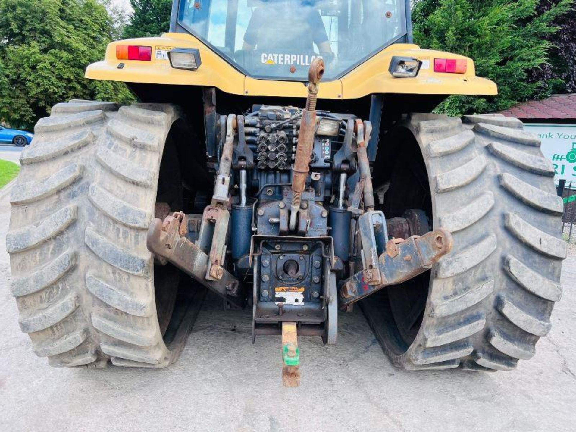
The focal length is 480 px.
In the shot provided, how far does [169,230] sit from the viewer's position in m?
2.08

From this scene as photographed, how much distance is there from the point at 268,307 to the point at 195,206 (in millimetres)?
1578

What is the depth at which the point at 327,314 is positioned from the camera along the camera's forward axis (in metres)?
2.72

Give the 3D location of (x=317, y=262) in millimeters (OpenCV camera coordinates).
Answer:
(171, 266, 2775)

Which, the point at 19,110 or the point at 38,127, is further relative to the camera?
the point at 19,110

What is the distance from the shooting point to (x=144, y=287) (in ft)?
7.91

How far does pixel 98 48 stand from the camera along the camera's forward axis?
32.8 meters

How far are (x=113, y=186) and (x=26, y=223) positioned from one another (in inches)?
20.4

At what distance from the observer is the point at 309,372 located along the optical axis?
3.09m

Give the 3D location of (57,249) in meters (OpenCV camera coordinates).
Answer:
(-1.17, 0.17, 2.44)

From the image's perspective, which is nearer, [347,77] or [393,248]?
[393,248]

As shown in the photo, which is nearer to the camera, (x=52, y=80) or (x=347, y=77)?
(x=347, y=77)

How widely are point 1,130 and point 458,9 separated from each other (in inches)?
963

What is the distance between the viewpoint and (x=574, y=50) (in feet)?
43.2

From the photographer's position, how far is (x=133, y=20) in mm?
22589

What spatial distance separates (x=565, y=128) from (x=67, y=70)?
29.0 metres

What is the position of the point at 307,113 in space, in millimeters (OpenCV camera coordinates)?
(86, -445, 2102)

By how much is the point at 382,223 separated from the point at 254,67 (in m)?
1.58

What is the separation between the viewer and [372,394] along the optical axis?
113 inches

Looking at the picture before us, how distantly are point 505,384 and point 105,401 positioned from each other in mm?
2409

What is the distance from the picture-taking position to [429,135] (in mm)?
2802

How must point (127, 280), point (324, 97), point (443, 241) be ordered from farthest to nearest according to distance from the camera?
point (324, 97) → point (127, 280) → point (443, 241)

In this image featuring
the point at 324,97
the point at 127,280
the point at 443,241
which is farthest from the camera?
the point at 324,97
